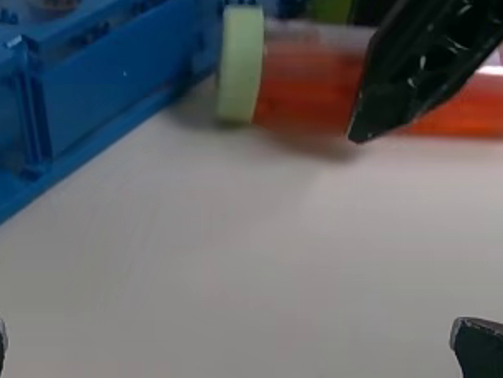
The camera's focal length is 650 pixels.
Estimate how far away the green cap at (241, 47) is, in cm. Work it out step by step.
Real size ≈ 3.5 cm
Endpoints: (235, 122), (245, 7)
Size in pixels = √((245 − 235)² + (122 − 7)²) = 115 px
Depth = focal length × real size ÷ size in pixels = 650 × 3.5 ÷ 115 = 19.8 cm
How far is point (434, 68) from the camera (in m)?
0.171
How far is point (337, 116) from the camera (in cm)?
20.5
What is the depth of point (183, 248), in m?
0.181
